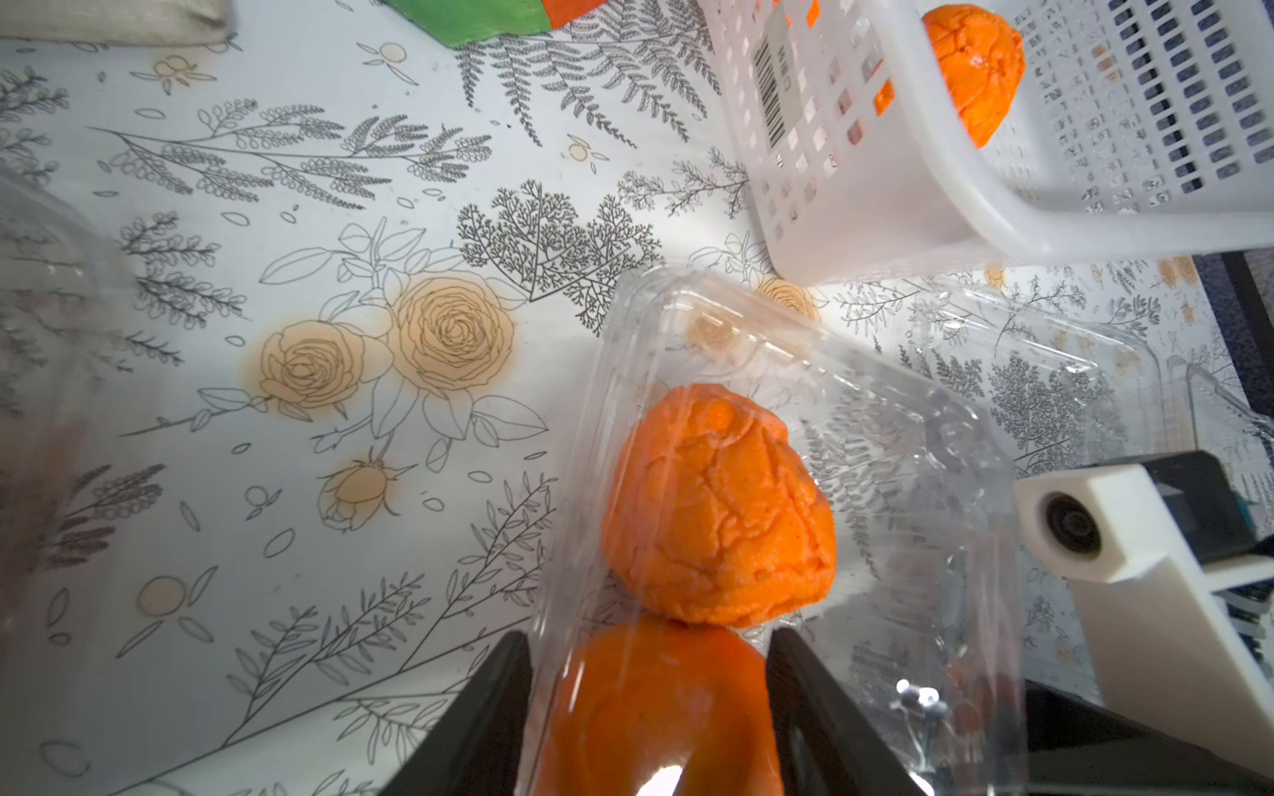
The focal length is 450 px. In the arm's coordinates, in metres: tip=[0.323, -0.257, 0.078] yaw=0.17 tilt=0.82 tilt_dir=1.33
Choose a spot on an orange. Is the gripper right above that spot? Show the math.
Orange: at (718, 534)
Going straight down, the gripper lands at: (571, 603)
Offset right in the picture: about 0.026 m
Offset up in the picture: about 0.021 m
Picture right, in the arm's axes = (cos(yaw), sin(yaw)) = (cos(0.17), sin(0.17)) = (0.986, 0.169)
Picture up, in the arm's axes = (-sin(yaw), cos(yaw)) = (-0.169, 0.986)
Move = offset right * picture right + offset up * picture up = 0.026 * (0.986, 0.169) + 0.021 * (-0.169, 0.986) = (0.022, 0.025) m
Goal = tip + move = (0.323, -0.257) + (0.022, 0.025) = (0.345, -0.232) m
Distance to move = sqrt(0.022^2 + 0.025^2) = 0.033 m
Lined up (within 0.02 m)? 0.033 >= 0.02, so no
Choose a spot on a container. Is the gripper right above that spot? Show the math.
Container: at (918, 617)
Going straight down, the gripper lands at: (571, 603)
Offset right in the picture: about 0.157 m
Offset up in the picture: about -0.014 m
Picture right, in the arm's axes = (cos(yaw), sin(yaw)) = (cos(0.17), sin(0.17)) = (0.986, 0.169)
Picture up, in the arm's axes = (-sin(yaw), cos(yaw)) = (-0.169, 0.986)
Move = offset right * picture right + offset up * picture up = 0.157 * (0.986, 0.169) + (-0.014) * (-0.169, 0.986) = (0.157, 0.013) m
Goal = tip + move = (0.323, -0.257) + (0.157, 0.013) = (0.480, -0.244) m
Distance to move = sqrt(0.157^2 + 0.013^2) = 0.158 m
Lined up (within 0.02 m)? 0.158 >= 0.02, so no
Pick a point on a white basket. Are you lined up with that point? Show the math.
White basket: at (1125, 164)
Going straight down, the gripper lands at: (571, 603)
Offset right in the picture: about 0.346 m
Offset up in the picture: about 0.239 m
Picture right, in the arm's axes = (cos(yaw), sin(yaw)) = (cos(0.17), sin(0.17)) = (0.986, 0.169)
Picture up, in the arm's axes = (-sin(yaw), cos(yaw)) = (-0.169, 0.986)
Move = offset right * picture right + offset up * picture up = 0.346 * (0.986, 0.169) + 0.239 * (-0.169, 0.986) = (0.301, 0.294) m
Goal = tip + move = (0.323, -0.257) + (0.301, 0.294) = (0.624, 0.037) m
Distance to move = sqrt(0.301^2 + 0.294^2) = 0.421 m
Lined up (within 0.02 m)? 0.421 >= 0.02, so no
